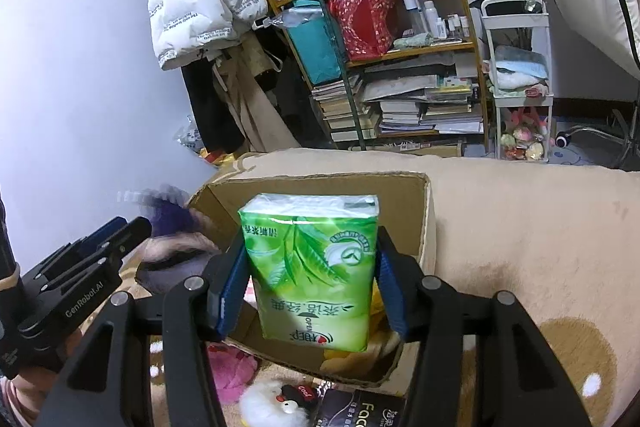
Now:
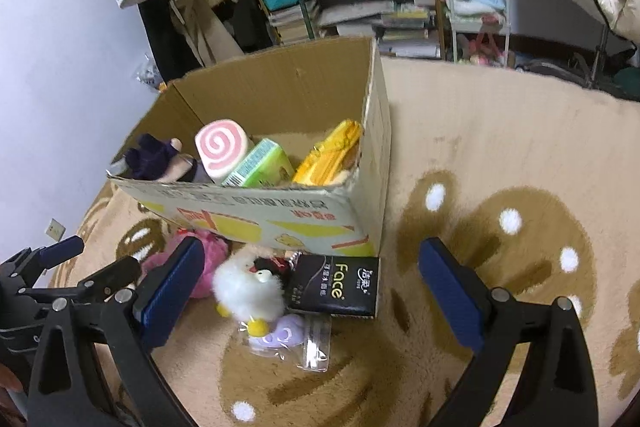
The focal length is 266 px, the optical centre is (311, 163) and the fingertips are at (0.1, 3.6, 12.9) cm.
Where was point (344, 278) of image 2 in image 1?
[369, 416]
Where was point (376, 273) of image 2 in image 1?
[400, 414]
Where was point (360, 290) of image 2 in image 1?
out of view
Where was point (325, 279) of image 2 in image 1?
[350, 416]
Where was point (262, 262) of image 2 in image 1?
[290, 390]
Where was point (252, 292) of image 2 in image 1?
[277, 423]
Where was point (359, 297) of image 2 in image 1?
out of view
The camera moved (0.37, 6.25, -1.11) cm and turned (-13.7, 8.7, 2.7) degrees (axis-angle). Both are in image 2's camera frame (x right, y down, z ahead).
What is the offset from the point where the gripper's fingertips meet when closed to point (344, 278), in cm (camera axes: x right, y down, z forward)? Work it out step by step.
Match in image 1: (369, 416)
Lens distortion: too large to triangulate
Depth ≈ 17.6 cm
Right of the camera ≈ 2.4 cm
Down from the camera ≈ 8.1 cm
Offset = (right, down, depth) − fingertips = (2.4, 8.1, 17.6) − (0.1, 3.6, 12.9) = (2.3, 4.5, 4.7) cm
Is that point where the fingertips would close? no
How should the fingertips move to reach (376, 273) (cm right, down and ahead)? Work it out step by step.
Match in image 1: (400, 414)
Lens distortion: too large to triangulate
Depth ≈ 17.3 cm
Right of the camera ≈ 4.6 cm
Down from the camera ≈ 7.8 cm
Offset = (right, down, depth) − fingertips = (4.6, 7.8, 17.3) − (0.1, 3.6, 12.9) = (4.5, 4.2, 4.4) cm
Is that point where the fingertips would close? no
